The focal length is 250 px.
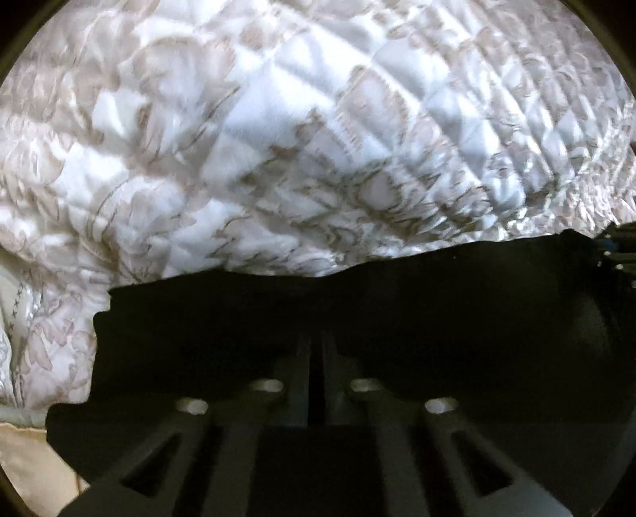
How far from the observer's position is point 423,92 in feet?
0.328

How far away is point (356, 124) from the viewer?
0.104 meters

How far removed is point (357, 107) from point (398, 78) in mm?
33

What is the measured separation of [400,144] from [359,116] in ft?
0.101

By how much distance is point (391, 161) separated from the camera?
4.82 inches

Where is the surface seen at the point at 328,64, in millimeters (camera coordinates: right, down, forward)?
(6, -93, 79)

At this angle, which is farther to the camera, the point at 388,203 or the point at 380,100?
the point at 388,203

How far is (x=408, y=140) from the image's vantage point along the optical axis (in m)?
0.117

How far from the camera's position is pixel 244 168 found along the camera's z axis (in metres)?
0.110

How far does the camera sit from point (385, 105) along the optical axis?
0.330 ft

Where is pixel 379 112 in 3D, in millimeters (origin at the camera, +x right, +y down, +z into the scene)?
(33, -82, 102)

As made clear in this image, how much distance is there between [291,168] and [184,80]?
0.071 meters

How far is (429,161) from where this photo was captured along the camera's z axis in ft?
0.420

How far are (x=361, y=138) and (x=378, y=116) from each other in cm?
1.6

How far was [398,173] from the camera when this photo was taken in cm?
12.9

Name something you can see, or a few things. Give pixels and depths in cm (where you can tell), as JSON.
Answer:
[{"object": "black pants", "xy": [398, 310]}, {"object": "quilted white-and-beige bedspread", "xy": [278, 139], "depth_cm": 10.2}]
